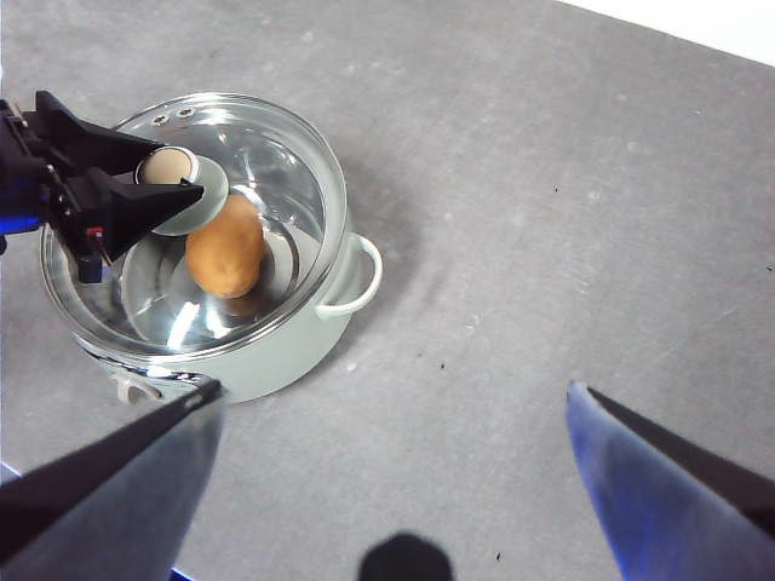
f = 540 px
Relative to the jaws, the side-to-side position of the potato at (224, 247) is 14 cm left.
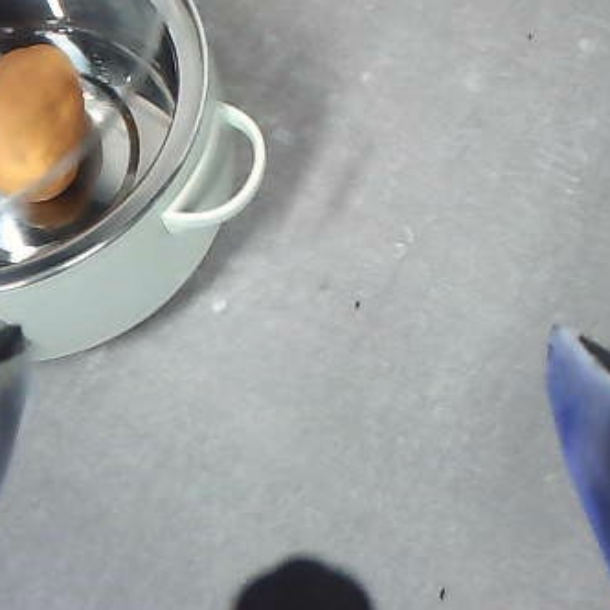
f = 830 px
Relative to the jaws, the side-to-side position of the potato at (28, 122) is 14 cm left.
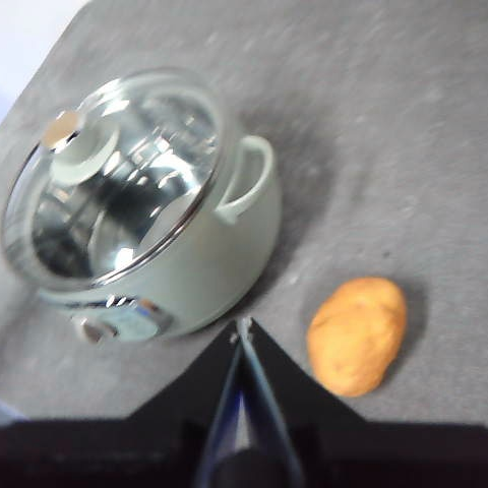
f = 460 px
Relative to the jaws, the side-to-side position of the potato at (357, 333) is 8 cm right.
